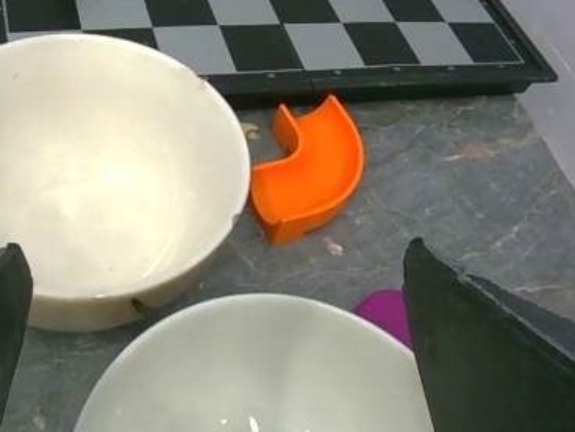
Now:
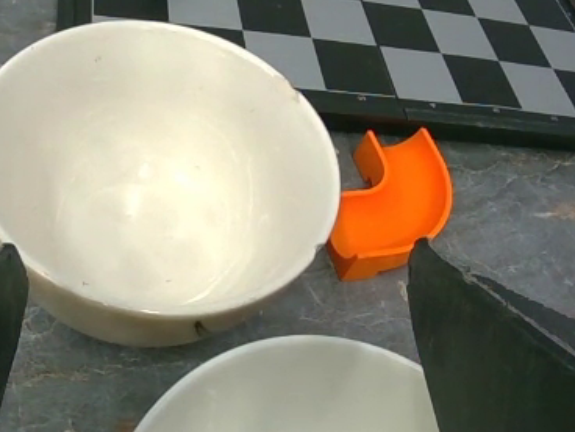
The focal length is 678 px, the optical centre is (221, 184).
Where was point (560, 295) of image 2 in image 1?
[472, 228]
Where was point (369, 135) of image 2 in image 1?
[282, 108]
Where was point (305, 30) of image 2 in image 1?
[211, 19]
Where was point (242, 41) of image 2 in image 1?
[153, 38]
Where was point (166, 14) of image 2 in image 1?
[78, 22]
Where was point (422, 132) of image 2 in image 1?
[331, 98]
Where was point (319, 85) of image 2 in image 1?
[230, 68]
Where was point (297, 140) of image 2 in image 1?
[208, 124]
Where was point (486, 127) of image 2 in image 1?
[389, 86]
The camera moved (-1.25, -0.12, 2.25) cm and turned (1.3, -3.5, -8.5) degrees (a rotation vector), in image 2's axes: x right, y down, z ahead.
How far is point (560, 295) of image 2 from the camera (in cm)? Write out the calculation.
Same point in image 1: (472, 228)
Lens distortion: small
Without the rotation = (472, 228) rotated by (-1.3, 3.5, 8.5) degrees = (510, 285)
Shift in x = 510 - 560 = -50 px
Pixels from centre = 510 - 221 = 289 px
Depth = (focal length * move right - pixels from centre * move ahead) / shift = (678 * (-1.25) - 289 * 2.25) / (-50) = (-847.5 - 650.25) / (-50) = -1497.75 / (-50) = 30.0 cm
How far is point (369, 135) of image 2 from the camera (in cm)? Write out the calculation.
Same point in image 1: (282, 108)
Lens distortion: small
Without the rotation = (282, 108) rotated by (-1.3, 3.5, 8.5) degrees = (333, 136)
Shift in x = 333 - 369 = -36 px
Pixels from centre = 333 - 221 = 112 px
Depth = (focal length * move right - pixels from centre * move ahead) / shift = (678 * (-1.25) - 112 * 2.25) / (-36) = (-847.5 - 252) / (-36) = -1099.5 / (-36) = 30.5 cm
